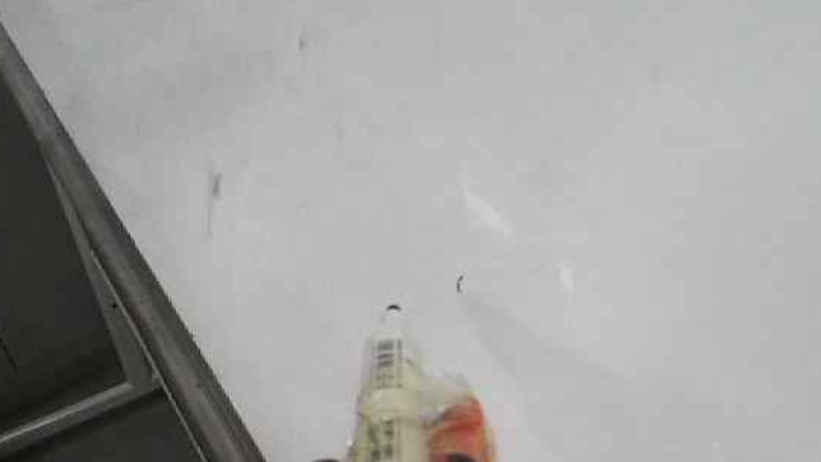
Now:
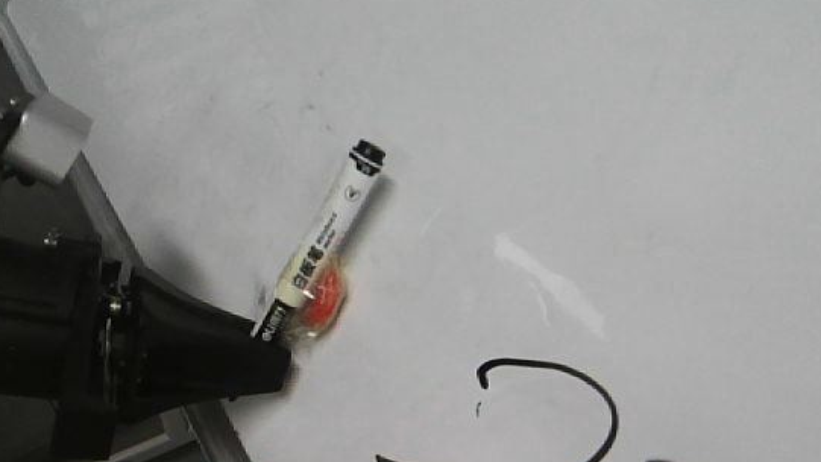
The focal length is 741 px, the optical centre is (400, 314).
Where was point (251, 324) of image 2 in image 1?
moved
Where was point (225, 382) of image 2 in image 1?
moved
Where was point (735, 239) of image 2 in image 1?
[751, 64]
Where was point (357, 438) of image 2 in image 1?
[324, 327]
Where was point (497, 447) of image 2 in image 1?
[479, 322]
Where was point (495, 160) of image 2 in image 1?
[476, 8]
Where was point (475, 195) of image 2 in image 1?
[454, 49]
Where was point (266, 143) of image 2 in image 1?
[218, 18]
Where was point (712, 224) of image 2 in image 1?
[725, 50]
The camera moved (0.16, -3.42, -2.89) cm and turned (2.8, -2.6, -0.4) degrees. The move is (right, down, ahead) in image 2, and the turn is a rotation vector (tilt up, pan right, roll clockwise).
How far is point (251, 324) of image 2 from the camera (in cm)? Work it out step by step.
Match in image 1: it moved, so can't triangulate
Depth by eye ≈ 33.7 cm
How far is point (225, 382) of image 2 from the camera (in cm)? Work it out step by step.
Match in image 1: it moved, so can't triangulate
Depth by eye ≈ 32.5 cm
